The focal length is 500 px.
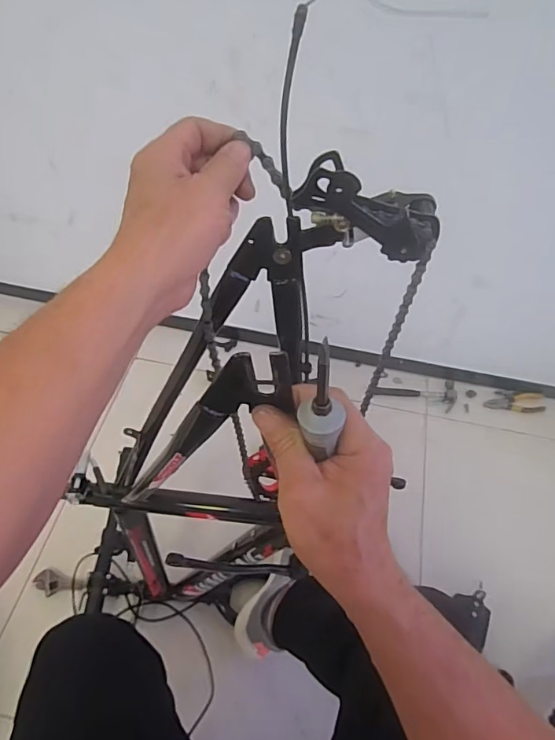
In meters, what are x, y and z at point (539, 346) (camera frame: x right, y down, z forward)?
(0.635, -0.057, 1.188)

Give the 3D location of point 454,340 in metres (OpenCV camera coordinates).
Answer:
(0.445, -0.073, 1.231)

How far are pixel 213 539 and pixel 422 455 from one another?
0.538 metres

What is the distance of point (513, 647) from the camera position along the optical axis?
0.980 metres

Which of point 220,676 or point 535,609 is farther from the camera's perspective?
point 535,609

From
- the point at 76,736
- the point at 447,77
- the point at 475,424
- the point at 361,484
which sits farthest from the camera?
the point at 475,424

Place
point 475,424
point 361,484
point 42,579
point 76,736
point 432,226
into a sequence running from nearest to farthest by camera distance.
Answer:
point 361,484
point 432,226
point 76,736
point 42,579
point 475,424

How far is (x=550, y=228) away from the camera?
1062 millimetres

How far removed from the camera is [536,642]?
1009 millimetres

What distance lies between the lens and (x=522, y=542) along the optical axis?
1.098 meters

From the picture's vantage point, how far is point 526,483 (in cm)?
125.0

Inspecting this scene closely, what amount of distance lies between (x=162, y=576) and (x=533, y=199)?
1.077 metres

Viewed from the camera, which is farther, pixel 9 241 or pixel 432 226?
pixel 9 241

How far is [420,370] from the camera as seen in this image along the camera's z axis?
1416 millimetres

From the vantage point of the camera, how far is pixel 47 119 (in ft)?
3.497

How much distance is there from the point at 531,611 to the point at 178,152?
111.8 centimetres

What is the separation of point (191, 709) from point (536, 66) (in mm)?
1317

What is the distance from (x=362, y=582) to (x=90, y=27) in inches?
38.64

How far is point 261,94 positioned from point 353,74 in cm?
17.2

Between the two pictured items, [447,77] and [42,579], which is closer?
[447,77]

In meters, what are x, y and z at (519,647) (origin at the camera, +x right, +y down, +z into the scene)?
(0.478, 0.544, 0.982)

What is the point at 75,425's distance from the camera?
0.277m

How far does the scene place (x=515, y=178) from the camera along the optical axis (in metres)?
1.021
